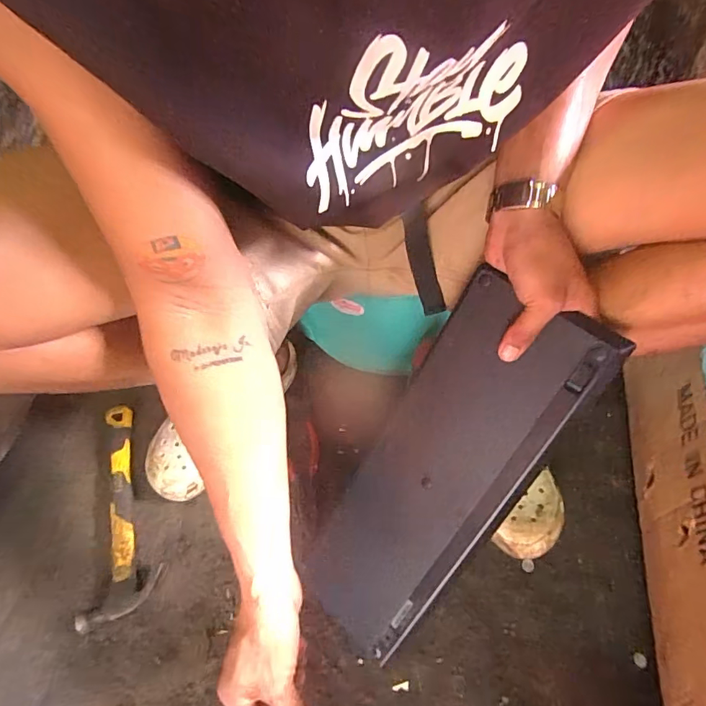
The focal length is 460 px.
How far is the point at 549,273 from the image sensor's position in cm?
36.0

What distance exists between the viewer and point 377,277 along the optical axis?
1.595 feet

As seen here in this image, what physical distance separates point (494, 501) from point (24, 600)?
0.552 metres

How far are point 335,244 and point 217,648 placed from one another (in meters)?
0.467

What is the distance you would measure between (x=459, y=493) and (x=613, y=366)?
0.178 m

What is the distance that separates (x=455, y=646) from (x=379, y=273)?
0.416 meters

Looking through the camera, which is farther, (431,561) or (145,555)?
(145,555)

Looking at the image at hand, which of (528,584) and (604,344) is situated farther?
(528,584)

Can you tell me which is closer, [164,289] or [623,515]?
[164,289]

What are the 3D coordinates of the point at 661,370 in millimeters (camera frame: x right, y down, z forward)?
(353, 20, 531)

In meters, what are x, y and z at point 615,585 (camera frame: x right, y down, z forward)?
(0.304, 0.269, 0.536)

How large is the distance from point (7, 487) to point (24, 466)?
0.030 meters

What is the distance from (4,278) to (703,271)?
46.0 cm

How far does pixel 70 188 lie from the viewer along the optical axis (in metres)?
0.302

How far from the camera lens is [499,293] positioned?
411 millimetres

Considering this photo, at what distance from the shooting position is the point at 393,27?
228 millimetres

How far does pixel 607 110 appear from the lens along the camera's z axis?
1.195 ft

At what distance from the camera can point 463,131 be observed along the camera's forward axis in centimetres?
33.2

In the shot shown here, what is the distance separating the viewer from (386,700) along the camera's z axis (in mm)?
486

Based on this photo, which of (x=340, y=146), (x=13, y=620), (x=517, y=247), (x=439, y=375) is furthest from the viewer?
(x=13, y=620)

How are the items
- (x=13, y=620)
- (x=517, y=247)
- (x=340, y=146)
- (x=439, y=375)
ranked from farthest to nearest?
(x=13, y=620)
(x=439, y=375)
(x=517, y=247)
(x=340, y=146)

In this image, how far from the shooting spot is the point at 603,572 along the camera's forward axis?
0.544 metres

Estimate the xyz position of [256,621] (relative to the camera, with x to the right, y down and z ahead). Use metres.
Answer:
(-0.077, 0.215, 0.370)
